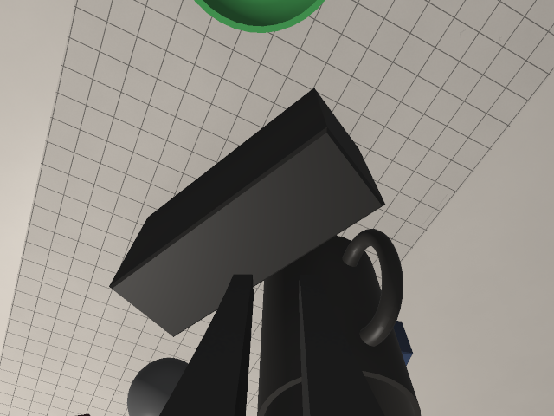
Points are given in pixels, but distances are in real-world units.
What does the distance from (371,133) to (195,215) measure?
0.116 metres

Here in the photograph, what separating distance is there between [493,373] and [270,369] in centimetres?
24.5

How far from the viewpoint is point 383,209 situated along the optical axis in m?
0.263

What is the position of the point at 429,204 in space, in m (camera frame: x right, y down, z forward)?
(0.100, -0.002, 0.262)

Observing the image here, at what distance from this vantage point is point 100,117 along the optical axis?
234 millimetres

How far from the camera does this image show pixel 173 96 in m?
0.228

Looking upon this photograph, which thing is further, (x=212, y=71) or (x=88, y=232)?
(x=88, y=232)

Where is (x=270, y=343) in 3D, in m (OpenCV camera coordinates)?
(-0.003, 0.072, 0.213)

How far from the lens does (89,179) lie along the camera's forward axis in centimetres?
25.4

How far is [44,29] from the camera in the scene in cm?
21.1

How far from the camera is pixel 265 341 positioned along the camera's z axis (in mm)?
222

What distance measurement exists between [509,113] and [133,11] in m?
0.215

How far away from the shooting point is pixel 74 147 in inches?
9.58

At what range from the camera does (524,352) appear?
32.9 cm

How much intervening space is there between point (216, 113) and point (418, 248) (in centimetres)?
16.4

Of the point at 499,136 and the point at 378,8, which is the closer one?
the point at 378,8

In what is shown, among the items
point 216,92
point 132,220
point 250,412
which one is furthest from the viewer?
point 250,412
